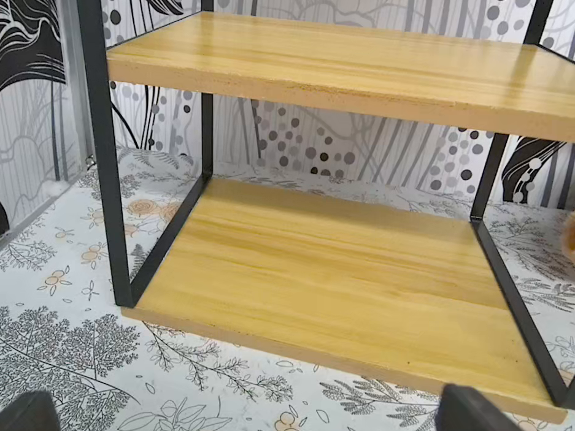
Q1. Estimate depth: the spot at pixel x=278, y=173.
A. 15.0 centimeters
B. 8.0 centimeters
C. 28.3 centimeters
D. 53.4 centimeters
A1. D. 53.4 centimeters

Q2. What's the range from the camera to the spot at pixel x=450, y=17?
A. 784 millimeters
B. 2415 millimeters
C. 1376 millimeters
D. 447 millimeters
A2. D. 447 millimeters

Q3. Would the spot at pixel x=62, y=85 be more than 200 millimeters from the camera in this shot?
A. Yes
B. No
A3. A. Yes

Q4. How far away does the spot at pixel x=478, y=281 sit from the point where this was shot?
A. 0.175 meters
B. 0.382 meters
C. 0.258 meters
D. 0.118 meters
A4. B. 0.382 meters

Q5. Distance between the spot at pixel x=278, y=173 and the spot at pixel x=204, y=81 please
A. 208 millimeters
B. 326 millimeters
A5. B. 326 millimeters

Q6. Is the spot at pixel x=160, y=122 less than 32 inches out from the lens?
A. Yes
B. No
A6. A. Yes

